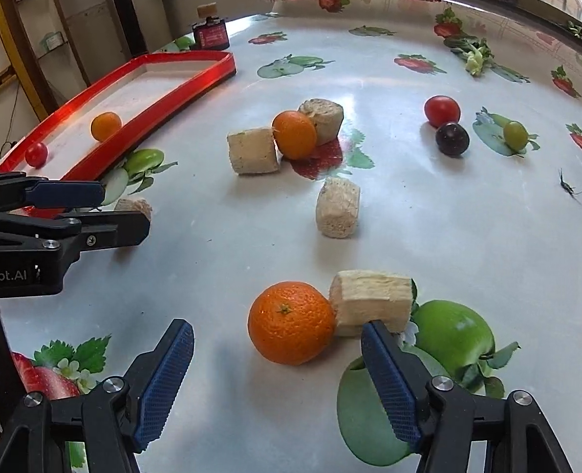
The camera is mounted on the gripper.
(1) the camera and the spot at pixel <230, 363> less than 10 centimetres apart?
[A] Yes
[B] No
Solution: [B] No
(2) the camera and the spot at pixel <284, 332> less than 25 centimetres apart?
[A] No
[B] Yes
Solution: [B] Yes
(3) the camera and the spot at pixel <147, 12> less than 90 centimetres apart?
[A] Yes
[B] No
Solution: [B] No
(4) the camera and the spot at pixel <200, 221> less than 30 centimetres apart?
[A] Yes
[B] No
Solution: [A] Yes
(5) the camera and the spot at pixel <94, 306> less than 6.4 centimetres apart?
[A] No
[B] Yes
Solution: [A] No
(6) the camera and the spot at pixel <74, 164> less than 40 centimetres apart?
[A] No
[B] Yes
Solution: [B] Yes
